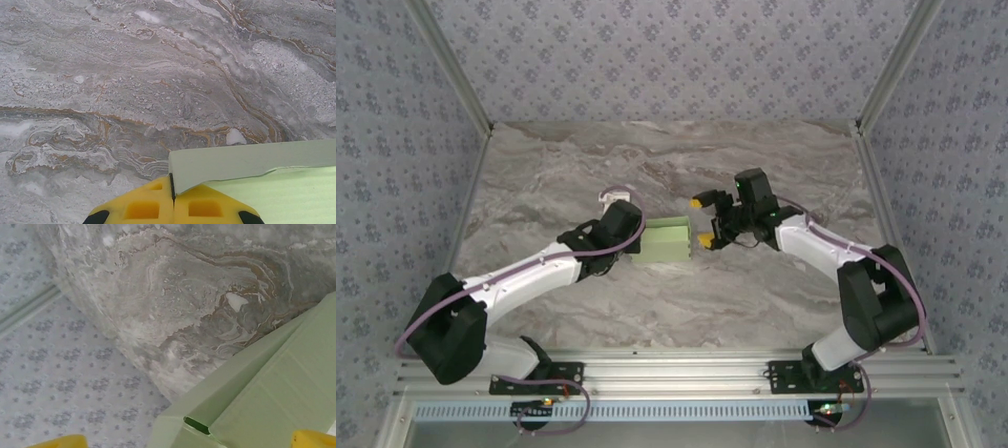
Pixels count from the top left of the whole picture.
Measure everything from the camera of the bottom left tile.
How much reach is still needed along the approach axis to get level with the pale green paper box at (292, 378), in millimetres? 38 millimetres
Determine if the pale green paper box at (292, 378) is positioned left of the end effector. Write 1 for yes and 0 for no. 0
